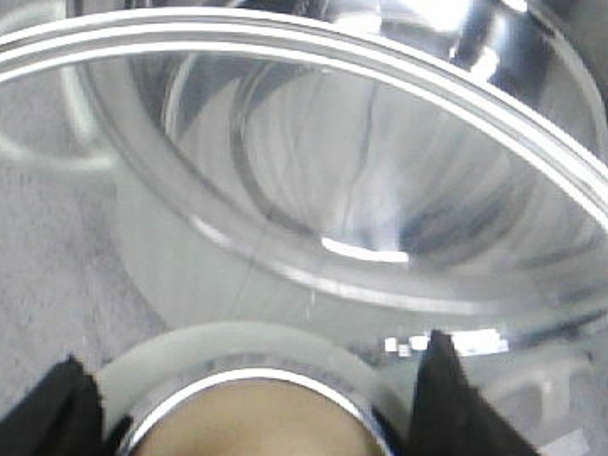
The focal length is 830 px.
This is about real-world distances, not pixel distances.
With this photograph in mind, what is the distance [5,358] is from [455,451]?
0.29 m

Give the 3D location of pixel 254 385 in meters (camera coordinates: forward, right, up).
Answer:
(0.107, -0.006, -0.020)

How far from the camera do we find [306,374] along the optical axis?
109 mm

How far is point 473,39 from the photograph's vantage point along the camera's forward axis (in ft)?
1.30

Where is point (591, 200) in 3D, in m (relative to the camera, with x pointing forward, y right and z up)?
(0.175, 0.060, 0.006)

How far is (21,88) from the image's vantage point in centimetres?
41.5

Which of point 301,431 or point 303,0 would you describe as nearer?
point 301,431

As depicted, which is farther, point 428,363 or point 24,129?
point 24,129

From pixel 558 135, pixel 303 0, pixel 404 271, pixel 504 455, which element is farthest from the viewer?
pixel 303 0

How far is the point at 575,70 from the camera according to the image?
1.235 ft

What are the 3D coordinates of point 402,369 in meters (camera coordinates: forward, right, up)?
(0.254, 0.030, -0.043)

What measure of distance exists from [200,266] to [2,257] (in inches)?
6.11

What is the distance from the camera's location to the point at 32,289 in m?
0.37

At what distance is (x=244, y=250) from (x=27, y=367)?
0.536 feet

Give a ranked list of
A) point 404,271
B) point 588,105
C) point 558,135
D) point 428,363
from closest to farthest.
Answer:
point 428,363 → point 558,135 → point 404,271 → point 588,105

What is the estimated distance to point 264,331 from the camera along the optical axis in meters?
0.12

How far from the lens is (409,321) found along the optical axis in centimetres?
23.7

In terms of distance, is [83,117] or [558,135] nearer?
[558,135]

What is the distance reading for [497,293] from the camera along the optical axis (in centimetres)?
23.3

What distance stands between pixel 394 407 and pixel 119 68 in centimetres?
16.3

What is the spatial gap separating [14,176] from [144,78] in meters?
0.15

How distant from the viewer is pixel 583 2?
0.37 meters

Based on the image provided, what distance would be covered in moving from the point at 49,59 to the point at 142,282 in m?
0.17
